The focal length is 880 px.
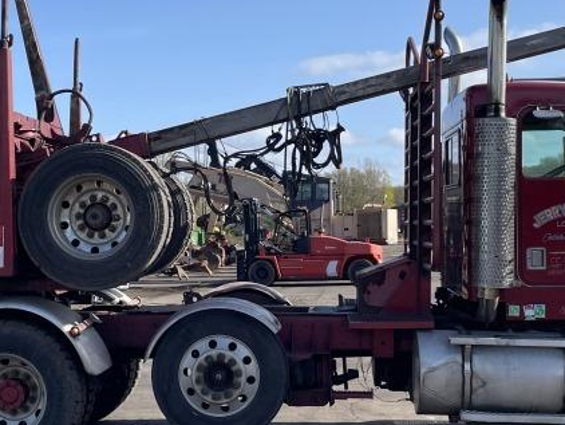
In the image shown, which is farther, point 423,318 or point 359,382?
point 359,382

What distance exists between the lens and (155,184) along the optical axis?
23.4ft

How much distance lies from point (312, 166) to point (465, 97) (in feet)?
5.42

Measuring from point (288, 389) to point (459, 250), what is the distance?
186cm

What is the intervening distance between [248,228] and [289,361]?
1788 cm

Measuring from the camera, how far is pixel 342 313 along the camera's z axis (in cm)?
771

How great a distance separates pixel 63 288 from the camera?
740 centimetres

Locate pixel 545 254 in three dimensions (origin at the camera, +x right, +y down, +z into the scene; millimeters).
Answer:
(2124, 338, 7276)

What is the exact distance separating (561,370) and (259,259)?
21192 millimetres

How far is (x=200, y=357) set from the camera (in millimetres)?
7183

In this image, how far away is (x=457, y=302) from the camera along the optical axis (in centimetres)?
811

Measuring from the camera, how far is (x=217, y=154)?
8.55 metres

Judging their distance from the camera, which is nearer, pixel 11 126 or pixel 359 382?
pixel 11 126

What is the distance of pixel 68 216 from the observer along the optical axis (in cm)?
726

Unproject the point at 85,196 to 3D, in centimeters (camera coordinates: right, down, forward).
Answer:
(-166, -13, 731)

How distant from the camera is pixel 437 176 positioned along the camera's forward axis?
25.7 feet

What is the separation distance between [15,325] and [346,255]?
22.3 meters

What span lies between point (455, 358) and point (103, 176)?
10.5ft

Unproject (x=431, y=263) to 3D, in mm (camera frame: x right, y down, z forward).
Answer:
(1301, 448, 7812)

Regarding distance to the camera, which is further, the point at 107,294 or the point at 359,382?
the point at 359,382

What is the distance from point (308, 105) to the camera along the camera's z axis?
821cm
